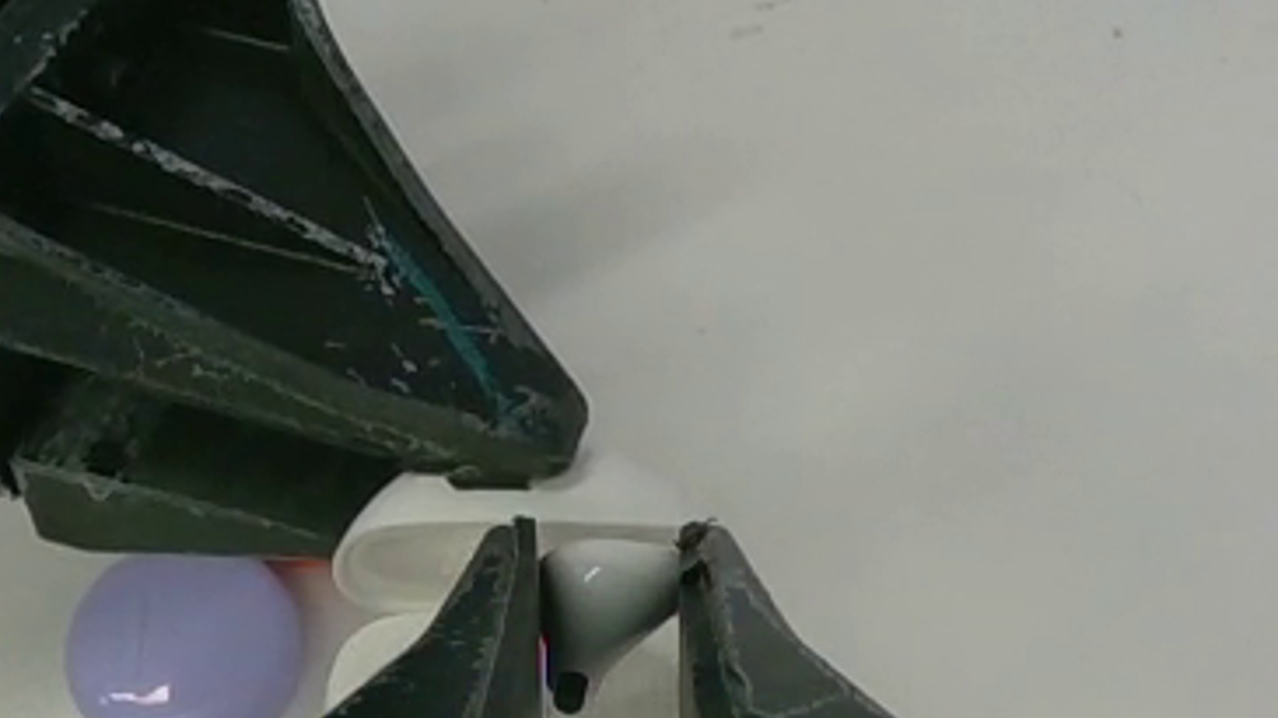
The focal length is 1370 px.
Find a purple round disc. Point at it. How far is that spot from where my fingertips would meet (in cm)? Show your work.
Where the fingertips would meet: pixel (616, 551), depth ≈ 14.9 cm
Purple round disc: pixel (187, 663), depth ≈ 28.5 cm
Forward = object depth - fingertip depth = 28.5 - 14.9 = 13.6 cm
Right of the fingertips ≈ -9.2 cm
Down from the fingertips ≈ 3.9 cm
Total distance = √(forward² + right² + down²) = √(13.6² + (-9.2)² + 3.9²) = 16.9 cm
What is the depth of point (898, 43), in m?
0.42
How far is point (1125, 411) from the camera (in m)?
0.36
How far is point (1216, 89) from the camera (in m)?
0.43
